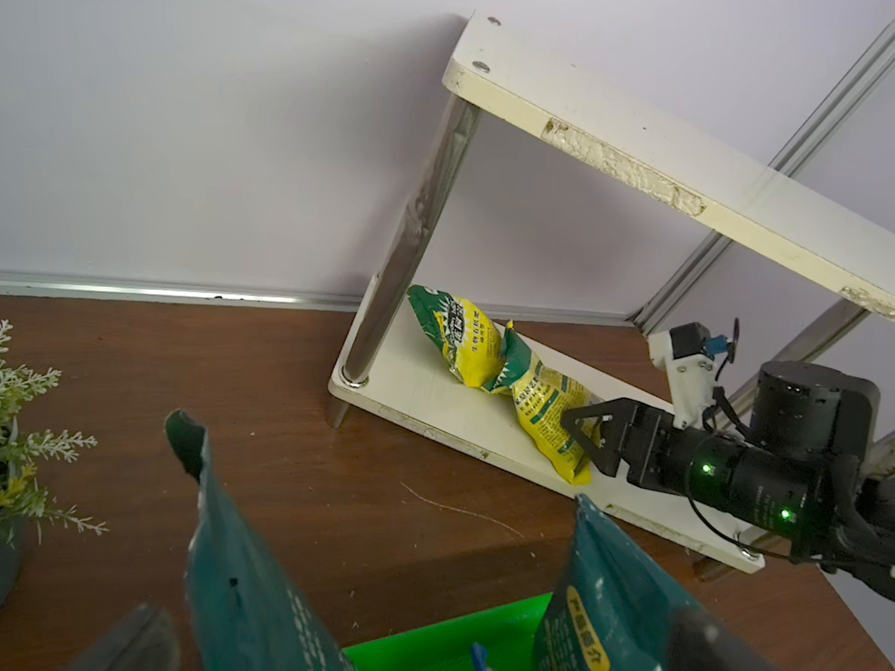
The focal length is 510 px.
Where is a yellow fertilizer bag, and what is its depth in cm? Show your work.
Position in the image: (546, 392)
Endpoints: (525, 429), (570, 378)
Size in the image = sqrt((570 - 525)^2 + (429 - 378)^2) = 68 px
Real size: about 7.0 cm
Depth = focal length * real size / size in the image = 510 * 7.0 / 68 = 52.5 cm
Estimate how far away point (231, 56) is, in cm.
43.8
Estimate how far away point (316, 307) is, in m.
0.639
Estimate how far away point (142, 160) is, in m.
0.475
